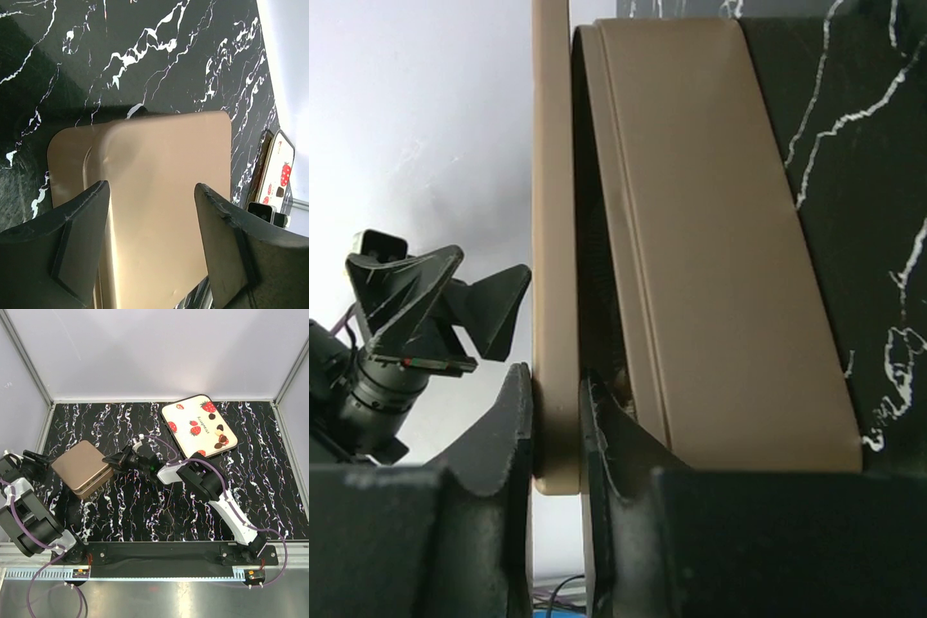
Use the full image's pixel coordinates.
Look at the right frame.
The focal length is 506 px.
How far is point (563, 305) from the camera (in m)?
0.138
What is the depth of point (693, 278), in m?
0.149
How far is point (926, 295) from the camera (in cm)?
11.0
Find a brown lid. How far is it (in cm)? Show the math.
Position in the image: (551, 193)
Endpoints: (531, 247), (574, 247)
Span in the image = 574 - 531 = 43 px
True span ≈ 1.2 cm
Depth = focal length × true span / span in the image = 506 × 1.2 / 43 = 14.1 cm
